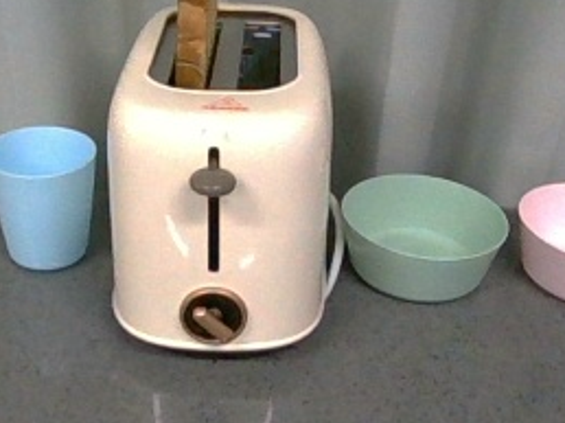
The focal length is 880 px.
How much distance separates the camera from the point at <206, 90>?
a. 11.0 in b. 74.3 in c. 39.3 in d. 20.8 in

d.

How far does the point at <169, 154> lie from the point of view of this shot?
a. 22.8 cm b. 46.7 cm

b.

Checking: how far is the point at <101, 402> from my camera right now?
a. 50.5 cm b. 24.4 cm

a.

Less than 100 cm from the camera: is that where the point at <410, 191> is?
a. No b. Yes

b.

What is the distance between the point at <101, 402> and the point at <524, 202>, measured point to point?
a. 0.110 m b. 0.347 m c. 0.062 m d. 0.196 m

b.

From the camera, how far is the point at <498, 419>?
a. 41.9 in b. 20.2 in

b.

